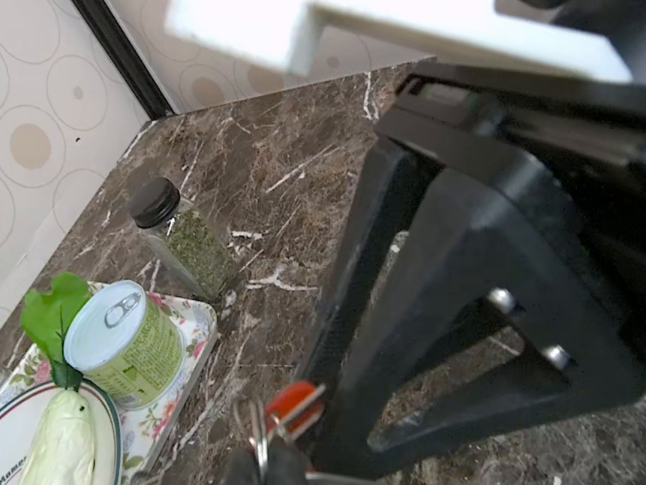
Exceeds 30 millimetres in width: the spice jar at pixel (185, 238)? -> yes
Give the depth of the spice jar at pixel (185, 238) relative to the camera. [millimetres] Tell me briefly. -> The camera is separated from the spice jar at pixel (185, 238) by 418 millimetres.
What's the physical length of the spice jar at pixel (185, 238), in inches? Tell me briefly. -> End to end, the spice jar at pixel (185, 238) spans about 4.3 inches.
